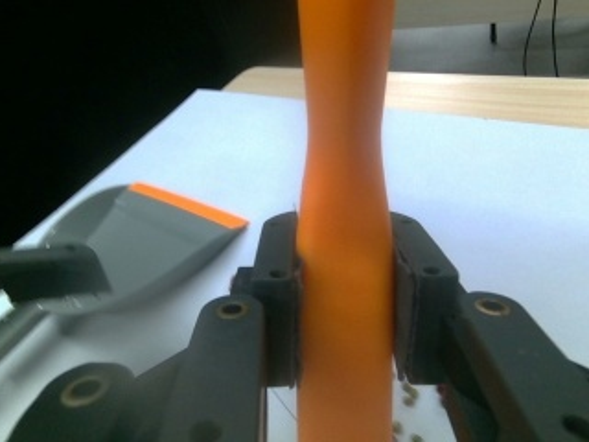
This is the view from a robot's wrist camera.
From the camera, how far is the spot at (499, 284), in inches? Approximately 9.3 inches.
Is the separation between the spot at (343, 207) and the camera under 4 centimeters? Nope.
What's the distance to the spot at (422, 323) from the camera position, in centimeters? Approximately 7.5 centimeters.
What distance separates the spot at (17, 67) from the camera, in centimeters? Approximately 78.5 centimeters.
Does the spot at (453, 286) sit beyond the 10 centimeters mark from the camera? Nope.
